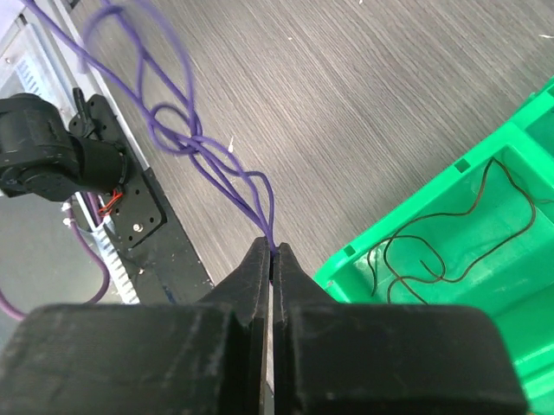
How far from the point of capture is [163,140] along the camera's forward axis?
15.74 inches

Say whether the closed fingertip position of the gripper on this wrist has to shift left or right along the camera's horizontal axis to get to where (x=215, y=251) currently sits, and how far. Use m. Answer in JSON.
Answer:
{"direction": "left", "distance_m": 0.065}

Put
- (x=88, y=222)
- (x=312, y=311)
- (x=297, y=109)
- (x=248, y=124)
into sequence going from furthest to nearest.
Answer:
(x=88, y=222), (x=248, y=124), (x=297, y=109), (x=312, y=311)

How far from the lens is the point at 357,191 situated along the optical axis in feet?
1.02

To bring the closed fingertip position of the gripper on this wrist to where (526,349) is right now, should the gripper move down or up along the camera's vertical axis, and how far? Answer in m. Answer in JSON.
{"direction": "down", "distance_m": 0.066}

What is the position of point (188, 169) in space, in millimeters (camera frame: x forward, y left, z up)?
(386, 102, 44)

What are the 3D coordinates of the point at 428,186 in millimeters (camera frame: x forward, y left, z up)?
(212, -94, 13)

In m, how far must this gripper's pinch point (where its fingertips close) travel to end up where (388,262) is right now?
0.18

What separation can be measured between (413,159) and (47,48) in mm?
523

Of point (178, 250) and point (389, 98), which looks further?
point (178, 250)

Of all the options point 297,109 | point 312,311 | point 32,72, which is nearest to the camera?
point 312,311

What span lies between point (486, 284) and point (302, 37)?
10.89 inches

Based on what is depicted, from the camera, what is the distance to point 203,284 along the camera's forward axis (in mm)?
376

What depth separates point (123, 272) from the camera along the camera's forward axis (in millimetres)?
421

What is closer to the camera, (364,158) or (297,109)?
(364,158)

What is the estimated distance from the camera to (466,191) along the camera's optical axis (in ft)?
0.88

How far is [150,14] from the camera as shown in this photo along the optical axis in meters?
0.41

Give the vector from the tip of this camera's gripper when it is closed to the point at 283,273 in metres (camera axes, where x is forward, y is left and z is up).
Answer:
(-0.048, -0.004, -0.002)

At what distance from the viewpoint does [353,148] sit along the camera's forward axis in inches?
12.28

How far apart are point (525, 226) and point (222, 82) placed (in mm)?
311

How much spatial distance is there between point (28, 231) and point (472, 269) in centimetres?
57.4

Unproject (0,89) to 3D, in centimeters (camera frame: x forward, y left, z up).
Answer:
(52.5, 43.4, 18.4)

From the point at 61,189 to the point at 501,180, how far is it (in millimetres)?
398

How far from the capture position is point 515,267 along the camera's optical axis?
25.6 centimetres

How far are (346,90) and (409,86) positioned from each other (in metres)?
0.06

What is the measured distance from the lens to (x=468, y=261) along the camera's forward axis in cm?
26.9
